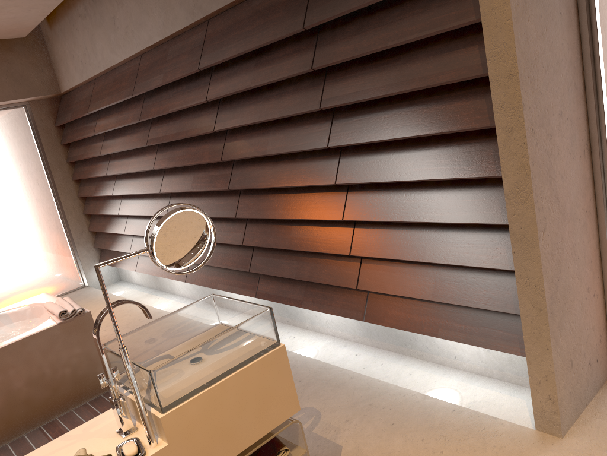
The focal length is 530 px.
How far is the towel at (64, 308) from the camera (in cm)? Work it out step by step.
Opposite edges: (51, 318), (79, 305)
True size ≈ 18.1 cm
Apparent size = √((79 - 51)² + (318 - 305)²) = 31 px
Distance from the camera = focal length · true size / apparent size = 530 · 18.1 / 31 = 309.5 cm
